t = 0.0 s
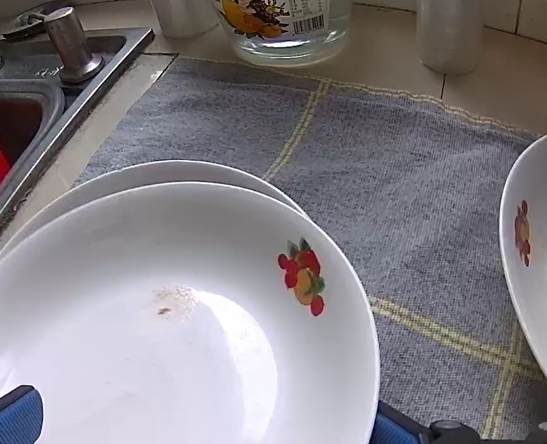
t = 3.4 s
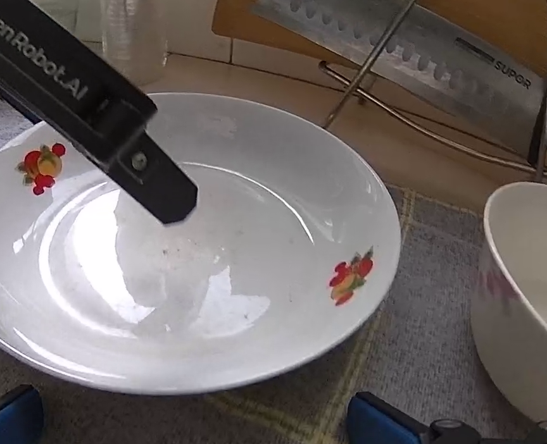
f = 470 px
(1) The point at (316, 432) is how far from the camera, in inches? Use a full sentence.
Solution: The point at (316, 432) has a depth from the camera of 5.7 inches.
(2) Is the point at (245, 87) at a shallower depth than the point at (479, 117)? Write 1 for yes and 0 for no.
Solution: 0
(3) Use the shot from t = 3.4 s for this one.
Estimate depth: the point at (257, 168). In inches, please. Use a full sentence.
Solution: The camera is separated from the point at (257, 168) by 9.4 inches.
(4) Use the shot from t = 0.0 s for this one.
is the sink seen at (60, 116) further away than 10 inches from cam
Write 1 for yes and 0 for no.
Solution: 1
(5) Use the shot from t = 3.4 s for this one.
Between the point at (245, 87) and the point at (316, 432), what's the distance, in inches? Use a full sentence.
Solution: A string stretched from the point at (245, 87) to the point at (316, 432) would measure 10.7 inches.
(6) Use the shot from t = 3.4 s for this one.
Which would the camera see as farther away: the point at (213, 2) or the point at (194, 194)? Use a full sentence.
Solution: Out of the point at (213, 2) and the point at (194, 194), the one further from the camera is the point at (213, 2).
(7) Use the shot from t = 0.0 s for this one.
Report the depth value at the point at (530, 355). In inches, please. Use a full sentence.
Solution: Along the camera's viewing axis, the point at (530, 355) is 7.3 inches out.
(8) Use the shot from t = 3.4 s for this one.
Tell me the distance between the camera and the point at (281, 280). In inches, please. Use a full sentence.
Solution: In camera coordinates, the point at (281, 280) has a depth of 7.5 inches.
